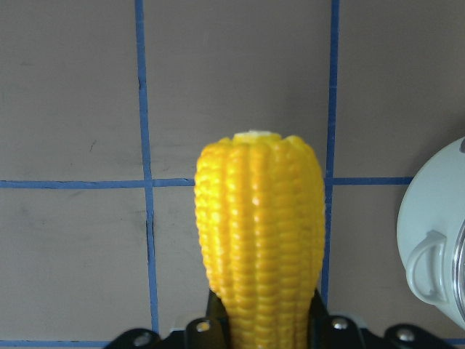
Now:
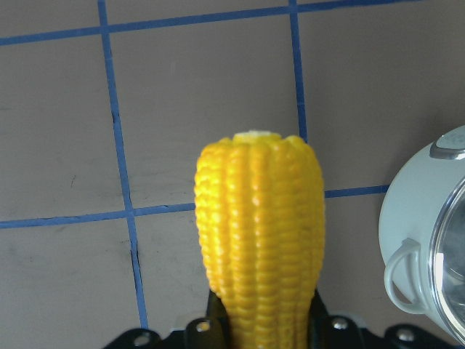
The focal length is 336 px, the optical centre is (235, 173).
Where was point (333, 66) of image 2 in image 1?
[369, 51]
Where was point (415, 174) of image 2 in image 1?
[443, 168]
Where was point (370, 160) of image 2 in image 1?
[396, 151]
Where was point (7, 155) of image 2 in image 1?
[26, 113]
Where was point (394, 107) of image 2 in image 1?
[426, 99]
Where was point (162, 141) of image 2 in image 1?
[188, 113]
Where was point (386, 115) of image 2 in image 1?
[417, 107]
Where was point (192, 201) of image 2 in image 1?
hidden
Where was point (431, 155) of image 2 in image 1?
[461, 150]
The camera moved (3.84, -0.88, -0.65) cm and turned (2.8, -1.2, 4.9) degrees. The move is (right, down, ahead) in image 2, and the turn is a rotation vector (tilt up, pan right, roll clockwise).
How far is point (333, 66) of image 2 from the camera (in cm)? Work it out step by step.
Same point in image 1: (369, 51)
Lens distortion: small
With the camera's turn undone = (369, 51) rotated by (-2.8, 1.2, -4.9) degrees = (365, 57)
Shift in x = 365 − 333 = 32 px
Pixels from centre = 365 − 235 = 130 px
Depth = (focal length × move right − pixels from centre × move ahead) / shift = (336 × 3.84 − 130 × (-0.65)) / 32 = (1290.24 − (-84.5)) / 32 = 1374.74 / 32 = 43.0 cm
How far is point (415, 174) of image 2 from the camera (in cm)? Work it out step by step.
Same point in image 1: (443, 168)
Lens distortion: small
With the camera's turn undone = (443, 168) rotated by (-2.8, 1.2, -4.9) degrees = (452, 166)
Shift in x = 452 − 415 = 37 px
Pixels from centre = 452 − 235 = 217 px
Depth = (focal length × move right − pixels from centre × move ahead) / shift = (336 × 3.84 − 217 × (-0.65)) / 37 = (1290.24 − (-141.05)) / 37 = 1431.29 / 37 = 38.7 cm
